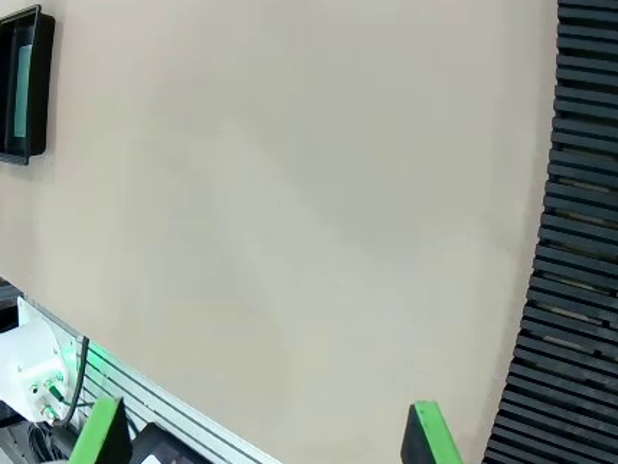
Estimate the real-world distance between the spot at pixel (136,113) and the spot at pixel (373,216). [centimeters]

Measured point to point, the spot at pixel (136,113) and the spot at pixel (373,216) are 25.1 centimeters apart.

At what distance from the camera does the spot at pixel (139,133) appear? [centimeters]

Relative to the camera, the spot at pixel (139,133) sits at a depth of 44.4 centimeters.

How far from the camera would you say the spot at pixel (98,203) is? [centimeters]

The spot at pixel (98,203) sits 49.1 centimeters from the camera.

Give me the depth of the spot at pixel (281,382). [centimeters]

The distance between the lens and the spot at pixel (281,382) is 37.7 centimeters.

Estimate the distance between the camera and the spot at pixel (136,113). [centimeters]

The z-distance from the camera to the spot at pixel (136,113) is 44.2 centimeters.

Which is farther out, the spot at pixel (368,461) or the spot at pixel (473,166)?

As for the spot at pixel (368,461) and the spot at pixel (473,166), the farther away is the spot at pixel (368,461).

